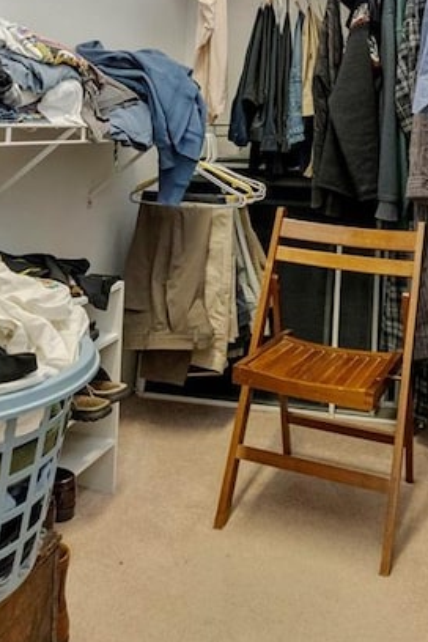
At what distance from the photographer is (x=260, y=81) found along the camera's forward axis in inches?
109

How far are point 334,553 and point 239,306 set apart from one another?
95 cm

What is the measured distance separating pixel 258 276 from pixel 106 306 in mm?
786

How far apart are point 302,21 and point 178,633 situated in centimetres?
220

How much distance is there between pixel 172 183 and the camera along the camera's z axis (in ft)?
7.13

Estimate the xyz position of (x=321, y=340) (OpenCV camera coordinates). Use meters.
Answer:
(0.41, 0.06, 2.85)

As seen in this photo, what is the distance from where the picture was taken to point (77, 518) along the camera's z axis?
2112mm

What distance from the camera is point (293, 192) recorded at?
2905 mm

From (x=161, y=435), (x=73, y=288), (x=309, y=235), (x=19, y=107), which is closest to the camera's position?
(x=19, y=107)

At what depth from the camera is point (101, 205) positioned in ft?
8.52

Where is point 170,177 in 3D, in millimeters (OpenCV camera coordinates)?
(-131, -440, 2160)

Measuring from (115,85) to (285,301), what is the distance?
49.0 inches

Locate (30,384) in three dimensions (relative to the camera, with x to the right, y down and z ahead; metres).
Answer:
(-0.25, 0.08, 1.02)

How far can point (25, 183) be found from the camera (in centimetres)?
213

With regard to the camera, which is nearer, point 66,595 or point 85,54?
point 66,595

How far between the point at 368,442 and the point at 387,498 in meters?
0.55

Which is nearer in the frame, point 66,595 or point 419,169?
point 66,595

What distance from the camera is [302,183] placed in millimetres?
2855

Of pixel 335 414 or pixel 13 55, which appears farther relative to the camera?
pixel 335 414

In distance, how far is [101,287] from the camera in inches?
79.8

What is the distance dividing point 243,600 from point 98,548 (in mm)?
404

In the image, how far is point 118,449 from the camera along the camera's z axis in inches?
95.8

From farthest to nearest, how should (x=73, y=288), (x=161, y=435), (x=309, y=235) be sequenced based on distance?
(x=161, y=435), (x=309, y=235), (x=73, y=288)
